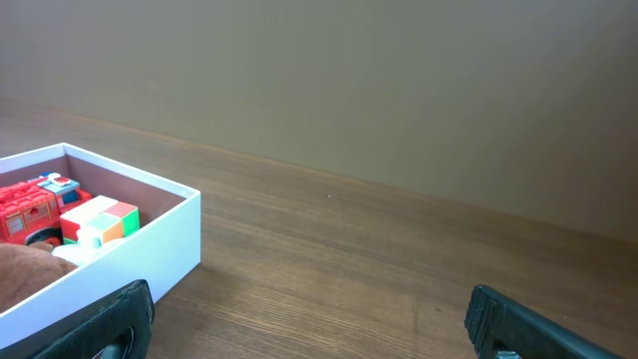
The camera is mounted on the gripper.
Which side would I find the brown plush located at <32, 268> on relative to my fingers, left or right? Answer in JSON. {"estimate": "left"}
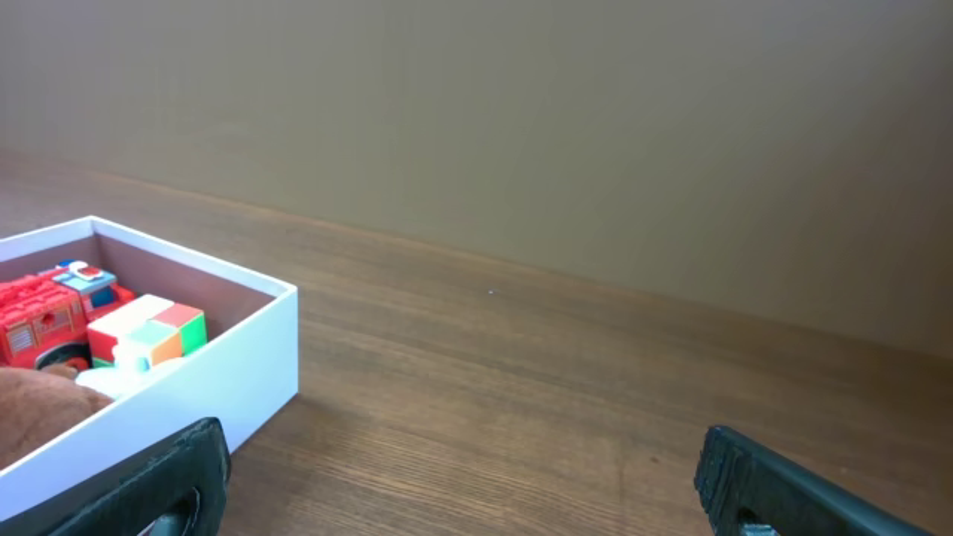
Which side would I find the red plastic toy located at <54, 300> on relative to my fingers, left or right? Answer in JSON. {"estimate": "left"}
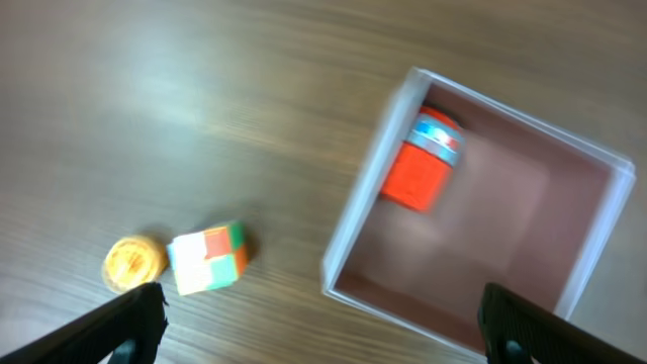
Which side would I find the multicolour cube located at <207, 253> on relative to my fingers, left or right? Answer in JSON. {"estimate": "left"}
